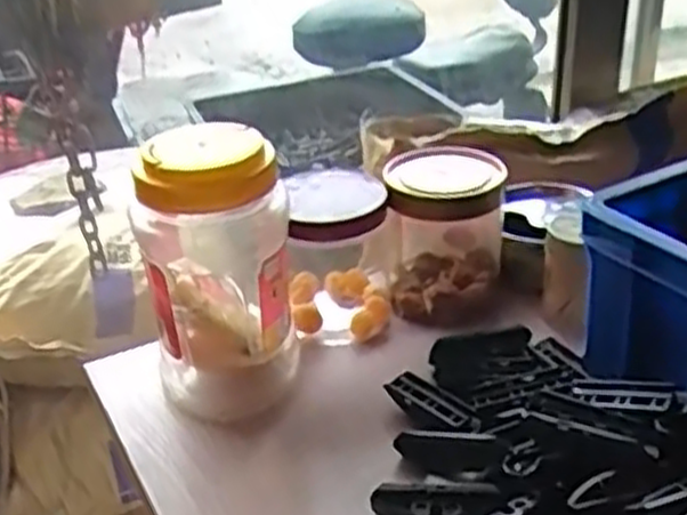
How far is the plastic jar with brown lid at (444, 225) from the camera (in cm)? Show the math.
Edge pixels: (443, 146), (443, 325)
True span ≈ 13.2 cm
Span in pixels = 325 − 146 = 179 px
Focal length ≈ 890 px
Distance = focal length × true span ÷ span in pixels = 890 × 13.2 ÷ 179 = 65.6 cm
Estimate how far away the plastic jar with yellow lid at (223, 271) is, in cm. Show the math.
Edge pixels: (191, 124), (250, 416)
True span ≈ 19.3 cm
Span in pixels = √((250 − 191)² + (416 − 124)²) = 298 px
Distance = focal length × true span ÷ span in pixels = 890 × 19.3 ÷ 298 = 57.6 cm
